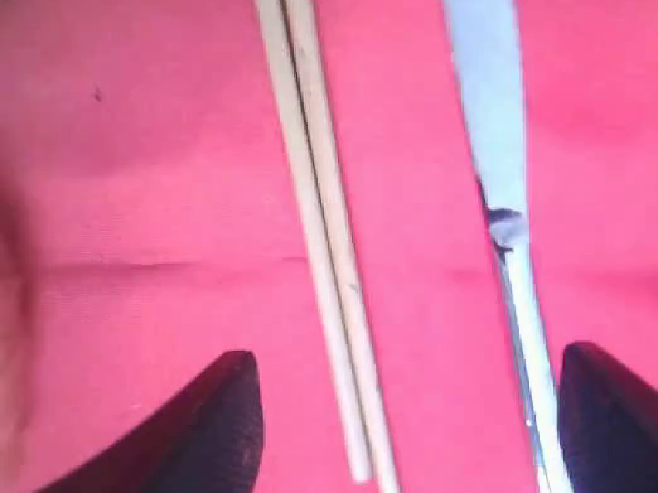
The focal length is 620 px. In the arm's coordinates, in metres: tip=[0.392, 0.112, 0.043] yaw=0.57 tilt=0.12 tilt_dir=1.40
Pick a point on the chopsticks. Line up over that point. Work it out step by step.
Chopsticks: pixel (309, 179)
Spot straight below the gripper: (386, 281)
Error right in the picture ≈ -0.022 m
Error up in the picture ≈ 0.031 m
Picture right, in the arm's axes = (cos(yaw), sin(yaw)) = (cos(0.57), sin(0.57)) = (0.842, 0.540)
Picture up, in the arm's axes = (-sin(yaw), cos(yaw)) = (-0.540, 0.842)
Move = error right × picture right + error up × picture up = -0.022 × (0.842, 0.540) + 0.031 × (-0.540, 0.842) = (-0.035, 0.014) m
Target = tip + move = (0.392, 0.112) + (-0.035, 0.014) = (0.357, 0.126) m
Length of the move = √((-0.035)² + 0.014²) = 0.038 m
Already lined up (within 0.02 m)? 0.038 ≥ 0.02, so no
